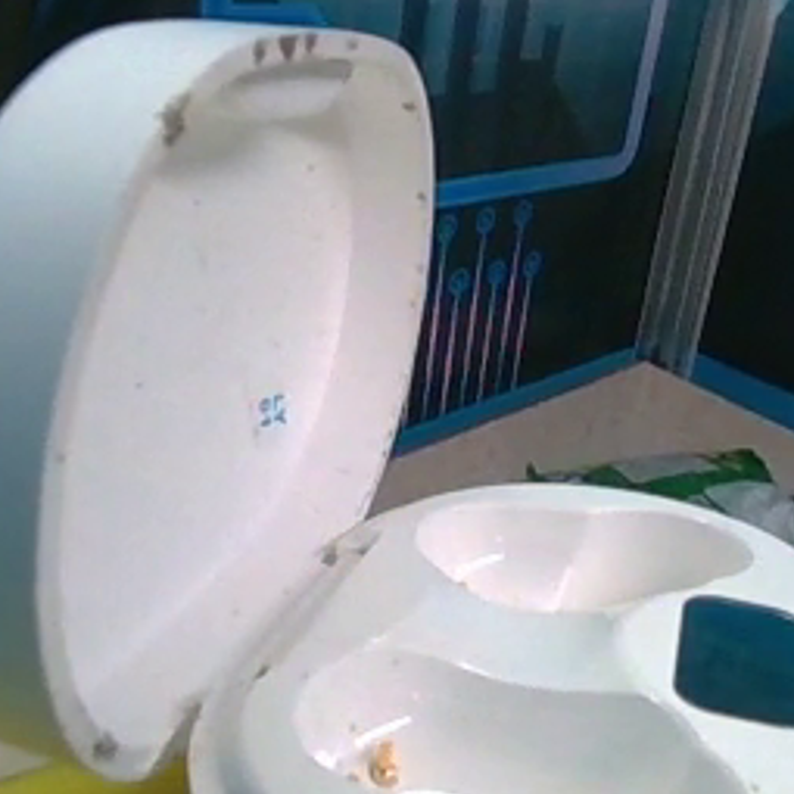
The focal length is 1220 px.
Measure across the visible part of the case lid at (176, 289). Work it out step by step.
Real span ≈ 4.0 cm
Edge pixels: (30, 749), (260, 25)
Span in pixels = √((260 - 30)² + (749 - 25)²) = 760 px
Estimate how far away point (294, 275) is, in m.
0.091
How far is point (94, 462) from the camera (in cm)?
7.1
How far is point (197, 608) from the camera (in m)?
0.082
